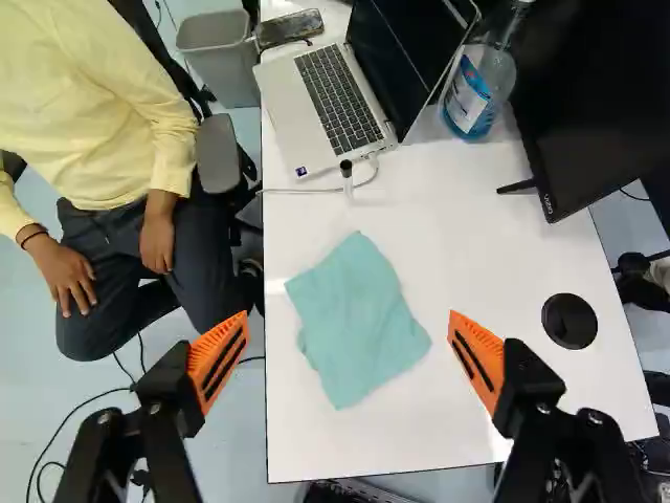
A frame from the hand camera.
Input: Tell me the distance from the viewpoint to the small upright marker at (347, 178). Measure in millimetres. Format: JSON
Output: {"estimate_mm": 392}
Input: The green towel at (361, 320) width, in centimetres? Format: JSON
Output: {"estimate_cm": 19.3}
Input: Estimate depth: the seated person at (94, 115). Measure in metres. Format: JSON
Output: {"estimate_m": 0.502}
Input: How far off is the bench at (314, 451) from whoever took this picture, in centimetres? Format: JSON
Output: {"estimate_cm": 38.1}
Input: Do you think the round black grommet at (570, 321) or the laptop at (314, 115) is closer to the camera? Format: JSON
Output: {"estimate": "round black grommet"}
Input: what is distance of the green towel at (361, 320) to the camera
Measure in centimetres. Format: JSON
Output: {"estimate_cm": 41.0}
